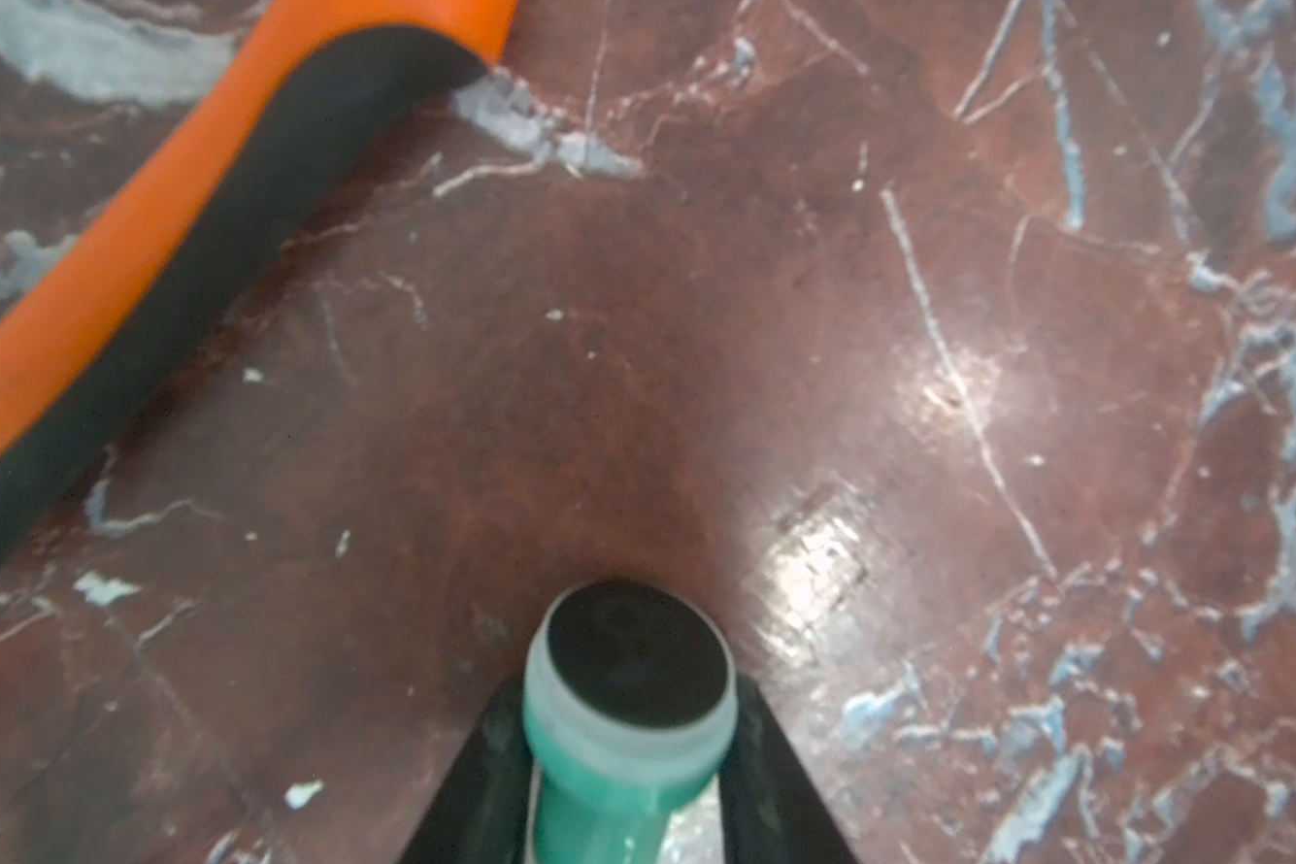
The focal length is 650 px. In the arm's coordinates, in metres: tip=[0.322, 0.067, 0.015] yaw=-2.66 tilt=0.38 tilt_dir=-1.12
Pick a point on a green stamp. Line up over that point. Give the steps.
Green stamp: pixel (619, 733)
Where the gripper would land: (626, 709)
Error right in the picture ≈ -0.001 m
Error up in the picture ≈ 0.011 m (measured parallel to the ground, though from here the point appears below the landing spot)
Picture right, in the arm's axes = (cos(yaw), sin(yaw)) = (cos(-2.66), sin(-2.66)) = (-0.886, -0.463)
Picture up, in the arm's axes = (-sin(yaw), cos(yaw)) = (0.463, -0.886)
Move = error right × picture right + error up × picture up = -0.001 × (-0.886, -0.463) + 0.011 × (0.463, -0.886) = (0.006, -0.009) m
Target = tip + move = (0.322, 0.067) + (0.006, -0.009) = (0.328, 0.058) m
Length of the move = √(0.006² + (-0.009)²) = 0.011 m
Lined up to begin with (within 0.02 m)? 0.011 < 0.02, so yes
